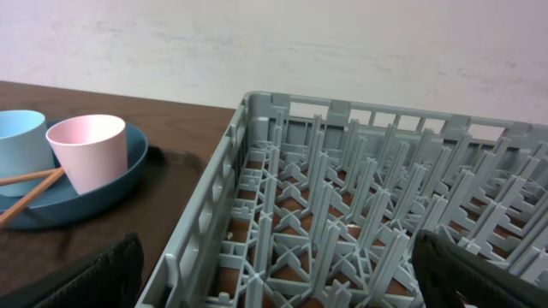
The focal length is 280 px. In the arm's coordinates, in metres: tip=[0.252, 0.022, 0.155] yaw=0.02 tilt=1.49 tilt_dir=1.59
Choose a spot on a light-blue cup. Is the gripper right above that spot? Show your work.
Light-blue cup: at (26, 150)
Spot straight below the gripper: below the image
Offset right in the image ≈ -0.259 m
Offset up in the image ≈ 0.191 m
Image right, in the arm's axes = (cos(yaw), sin(yaw)) = (cos(0.02), sin(0.02)) = (1.000, 0.020)
Image up, in the arm's axes = (-sin(yaw), cos(yaw)) = (-0.020, 1.000)
Move = offset right × image right + offset up × image up = -0.259 × (1.000, 0.020) + 0.191 × (-0.020, 1.000) = (-0.263, 0.186) m
New position = tip + move = (0.252, 0.022) + (-0.263, 0.186) = (-0.011, 0.208) m
Length of the move = √((-0.263)² + 0.186²) = 0.322 m
Lined up (within 0.02 m)? 0.322 ≥ 0.02, so no
